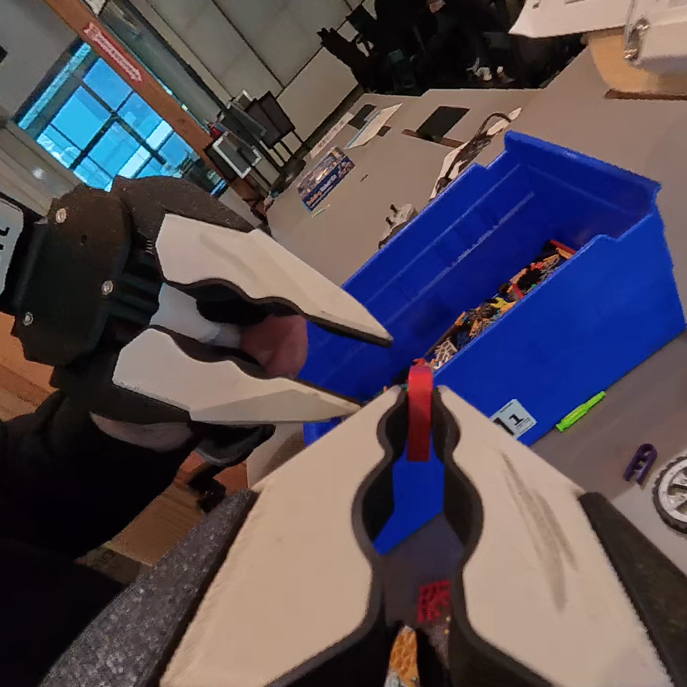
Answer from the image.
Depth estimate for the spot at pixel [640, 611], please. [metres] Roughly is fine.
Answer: roughly 0.06 metres
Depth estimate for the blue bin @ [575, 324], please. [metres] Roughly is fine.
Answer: roughly 0.29 metres
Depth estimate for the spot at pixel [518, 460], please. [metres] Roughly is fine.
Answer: roughly 0.10 metres
